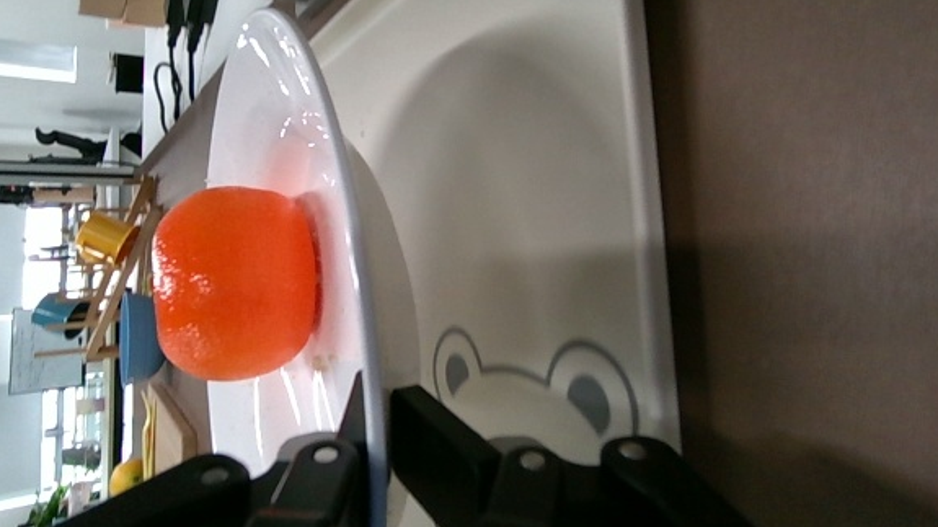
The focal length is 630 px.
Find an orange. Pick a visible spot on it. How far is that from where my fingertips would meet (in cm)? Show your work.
Where the fingertips would meet: pixel (401, 410), depth ≈ 16.4 cm
Orange: pixel (234, 252), depth ≈ 21.3 cm
Ahead = object depth - fingertip depth = 21.3 - 16.4 = 4.9 cm
Right of the fingertips ≈ -6.0 cm
Down from the fingertips ≈ -3.6 cm
Distance = √(ahead² + right² + down²) = √(4.9² + (-6.0)² + (-3.6)²) = 8.5 cm
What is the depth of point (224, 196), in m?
0.228
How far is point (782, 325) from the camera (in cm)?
13.2
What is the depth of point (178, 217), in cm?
22.1
